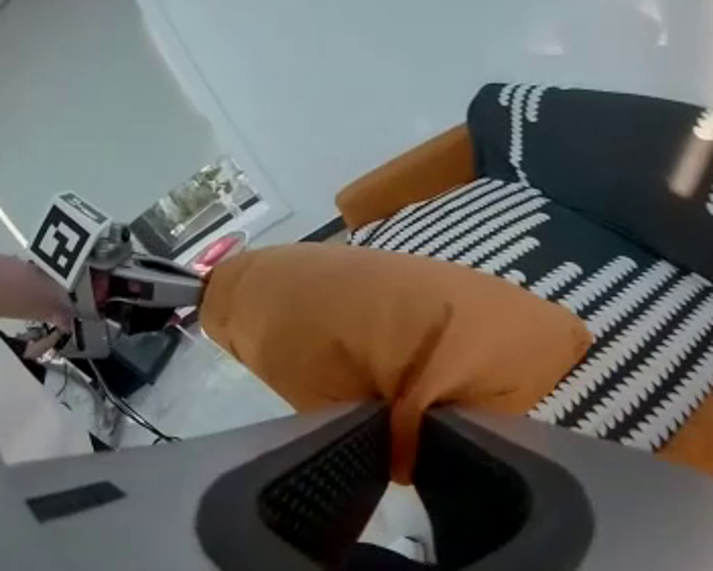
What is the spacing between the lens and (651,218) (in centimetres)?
44.0

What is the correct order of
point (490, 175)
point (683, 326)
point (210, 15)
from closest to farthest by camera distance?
point (683, 326)
point (490, 175)
point (210, 15)

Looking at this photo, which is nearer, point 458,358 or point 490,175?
point 458,358

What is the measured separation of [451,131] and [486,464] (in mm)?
1117

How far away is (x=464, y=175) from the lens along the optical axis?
1.029 meters

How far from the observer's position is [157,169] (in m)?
1.617

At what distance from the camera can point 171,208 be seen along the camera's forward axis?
6.311ft

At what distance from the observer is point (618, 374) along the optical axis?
1.243 ft

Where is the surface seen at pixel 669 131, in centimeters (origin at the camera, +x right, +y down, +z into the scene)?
(55.5, -26.6, 33.6)

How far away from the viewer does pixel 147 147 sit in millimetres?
1535

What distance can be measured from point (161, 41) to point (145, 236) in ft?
4.152

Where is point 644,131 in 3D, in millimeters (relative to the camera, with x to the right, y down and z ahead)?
(545, -286, 385)

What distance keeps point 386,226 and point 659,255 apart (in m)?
0.762

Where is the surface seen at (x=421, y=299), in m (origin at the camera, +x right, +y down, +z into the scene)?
(0.025, 0.006, 0.120)

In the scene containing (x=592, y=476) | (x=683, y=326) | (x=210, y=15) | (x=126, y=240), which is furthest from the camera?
(x=210, y=15)

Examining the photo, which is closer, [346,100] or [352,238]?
[352,238]

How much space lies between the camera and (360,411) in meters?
0.106

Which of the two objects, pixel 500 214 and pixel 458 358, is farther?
pixel 500 214

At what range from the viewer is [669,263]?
1.437 feet

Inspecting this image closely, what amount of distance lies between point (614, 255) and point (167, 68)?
209.9cm

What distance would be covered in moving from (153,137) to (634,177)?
2124mm

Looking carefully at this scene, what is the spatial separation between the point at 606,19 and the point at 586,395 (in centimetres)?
71.9

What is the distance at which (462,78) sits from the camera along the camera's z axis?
959 millimetres
